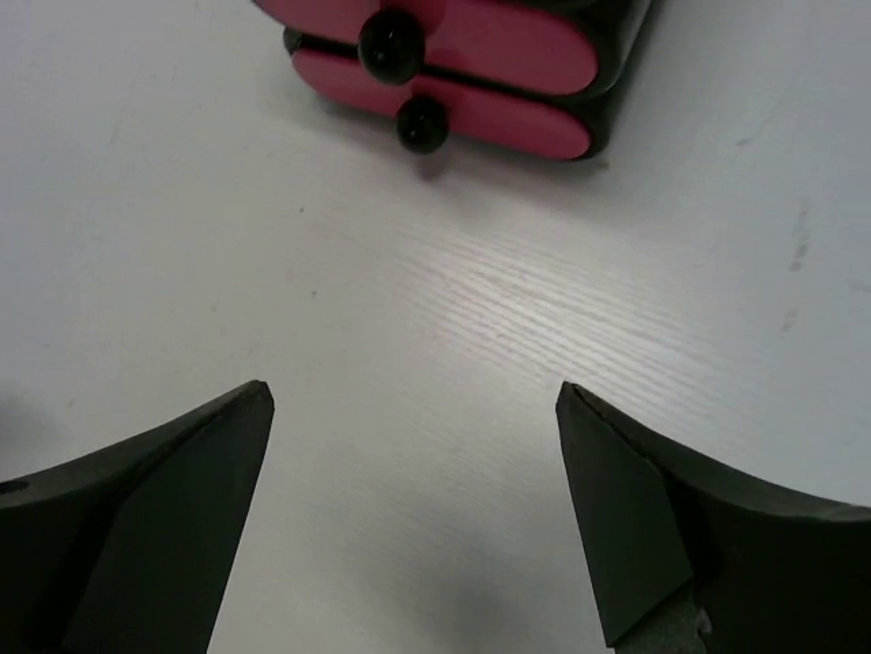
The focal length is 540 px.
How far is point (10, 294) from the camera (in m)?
0.385
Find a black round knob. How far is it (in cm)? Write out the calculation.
Pixel: (422, 119)
Edge pixels: (422, 96), (422, 153)
Apparent size = 153 − 96 = 57 px
True size ≈ 2.9 cm
Depth = focal length × true size / apparent size = 540 × 2.9 / 57 = 27.5 cm
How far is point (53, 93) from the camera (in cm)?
40.9
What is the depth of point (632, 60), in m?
0.308
